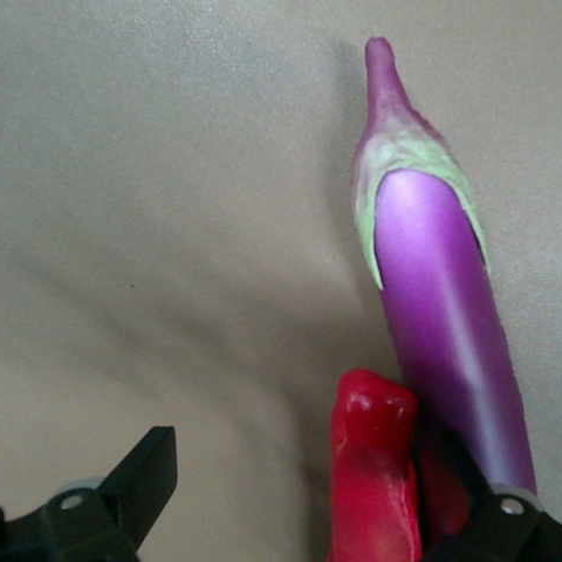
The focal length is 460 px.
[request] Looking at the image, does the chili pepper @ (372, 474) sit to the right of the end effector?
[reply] yes
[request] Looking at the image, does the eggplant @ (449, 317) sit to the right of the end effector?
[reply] yes
